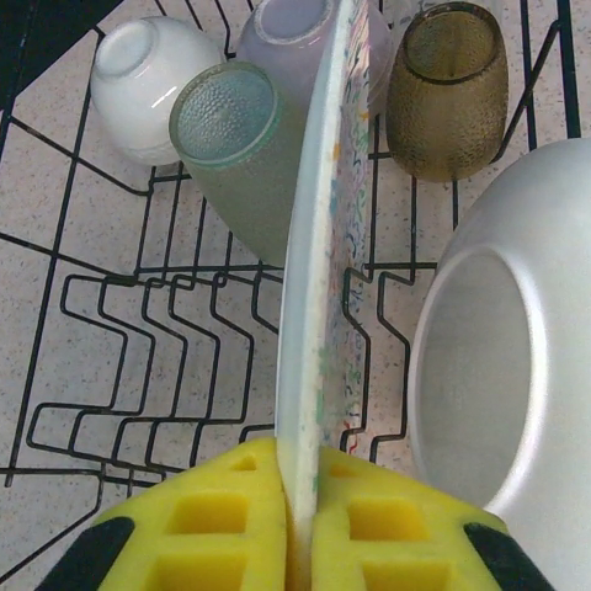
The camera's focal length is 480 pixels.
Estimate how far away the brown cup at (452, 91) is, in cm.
24.8
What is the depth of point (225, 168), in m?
0.223
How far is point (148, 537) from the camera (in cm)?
5.9
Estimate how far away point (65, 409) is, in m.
0.376
